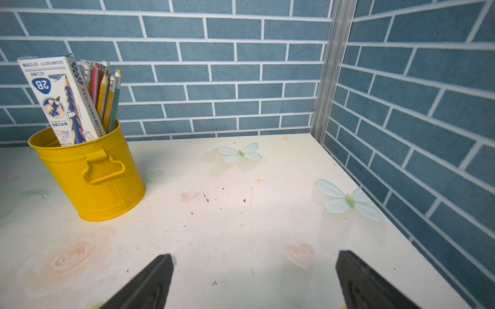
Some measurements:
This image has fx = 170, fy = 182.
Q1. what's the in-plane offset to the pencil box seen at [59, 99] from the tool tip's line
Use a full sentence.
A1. Move 9.3 inches left and 2.2 inches up to align with the pencil box seen at [59, 99].

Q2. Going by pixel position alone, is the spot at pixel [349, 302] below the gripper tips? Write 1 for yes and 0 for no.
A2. 1.

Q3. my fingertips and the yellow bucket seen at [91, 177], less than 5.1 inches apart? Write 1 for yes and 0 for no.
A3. 0

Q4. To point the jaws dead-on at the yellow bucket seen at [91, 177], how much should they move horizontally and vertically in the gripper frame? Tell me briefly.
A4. You'd move 8.3 inches left and 1.3 inches down.

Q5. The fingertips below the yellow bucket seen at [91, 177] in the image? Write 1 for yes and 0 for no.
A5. 1.

